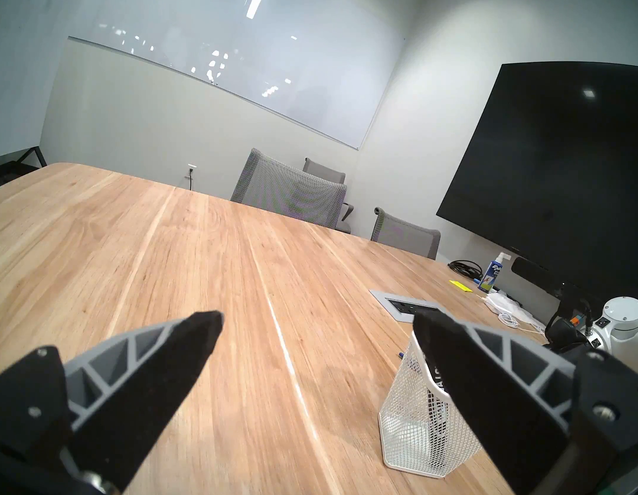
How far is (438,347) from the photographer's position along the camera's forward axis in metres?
0.09

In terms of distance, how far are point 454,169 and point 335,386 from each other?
177.3 centimetres

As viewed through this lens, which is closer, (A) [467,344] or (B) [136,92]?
(A) [467,344]

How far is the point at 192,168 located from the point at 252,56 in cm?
106.8

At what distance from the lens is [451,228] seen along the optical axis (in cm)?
168.9

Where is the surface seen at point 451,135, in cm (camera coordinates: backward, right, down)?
(-182.5, 89.1, -74.8)

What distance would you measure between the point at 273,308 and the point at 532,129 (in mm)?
1471

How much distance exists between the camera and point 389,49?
2522 millimetres

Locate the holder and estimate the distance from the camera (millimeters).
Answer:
(408, 431), 275 millimeters

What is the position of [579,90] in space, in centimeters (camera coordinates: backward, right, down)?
(-99.7, 114.9, -68.2)

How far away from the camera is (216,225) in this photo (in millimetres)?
672

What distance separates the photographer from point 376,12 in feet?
7.69

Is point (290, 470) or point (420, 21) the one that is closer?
point (290, 470)

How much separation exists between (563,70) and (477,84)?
0.68 m

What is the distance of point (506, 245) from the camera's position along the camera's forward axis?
4.060 ft

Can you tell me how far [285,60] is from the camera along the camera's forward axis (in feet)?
7.51

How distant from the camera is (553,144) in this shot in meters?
1.10

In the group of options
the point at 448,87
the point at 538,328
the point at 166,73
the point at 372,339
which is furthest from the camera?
the point at 166,73
